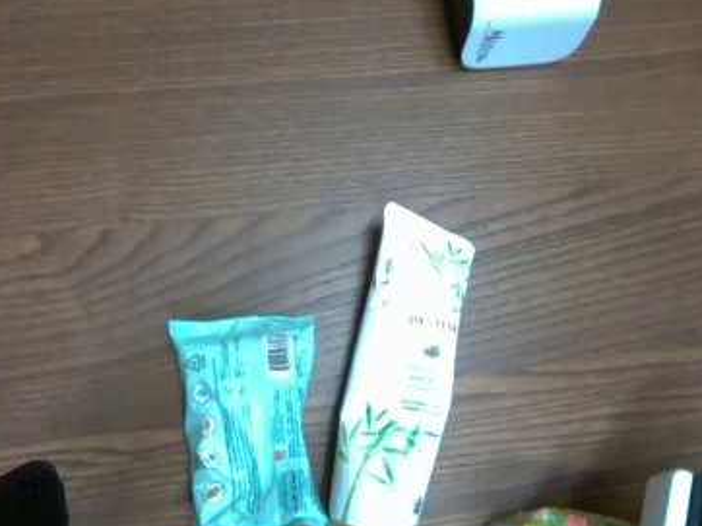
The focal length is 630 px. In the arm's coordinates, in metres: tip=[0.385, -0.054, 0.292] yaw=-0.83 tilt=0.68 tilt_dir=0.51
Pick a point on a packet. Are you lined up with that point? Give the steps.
Packet: at (247, 358)
Going straight down, the gripper lands at: (296, 432)
Gap right in the image: about -0.029 m
Gap up in the image: about 0.042 m
Image right, in the arm's axes = (cos(yaw), sin(yaw)) = (cos(-0.83), sin(-0.83)) = (0.675, -0.738)
Image up, in the arm's axes = (-sin(yaw), cos(yaw)) = (0.738, 0.675)
Move = gap right * image right + gap up * image up = -0.029 * (0.675, -0.738) + 0.042 * (0.738, 0.675) = (0.011, 0.050) m
New position = tip + move = (0.385, -0.054) + (0.011, 0.050) = (0.396, -0.004) m
Length of the move = sqrt(0.011^2 + 0.050^2) = 0.051 m
Lined up (within 0.02 m)? 0.051 >= 0.02, so no
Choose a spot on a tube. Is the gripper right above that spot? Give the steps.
Tube: at (396, 398)
Going straight down, the gripper lands at: (296, 432)
Gap right in the image: about 0.056 m
Gap up in the image: about 0.019 m
Image right, in the arm's axes = (cos(yaw), sin(yaw)) = (cos(-0.83), sin(-0.83)) = (0.675, -0.738)
Image up, in the arm's axes = (-sin(yaw), cos(yaw)) = (0.738, 0.675)
Move = gap right * image right + gap up * image up = 0.056 * (0.675, -0.738) + 0.019 * (0.738, 0.675) = (0.052, -0.029) m
New position = tip + move = (0.385, -0.054) + (0.052, -0.029) = (0.437, -0.083) m
Length of the move = sqrt(0.052^2 + (-0.029)^2) = 0.060 m
Lined up (within 0.02 m)? 0.060 >= 0.02, so no
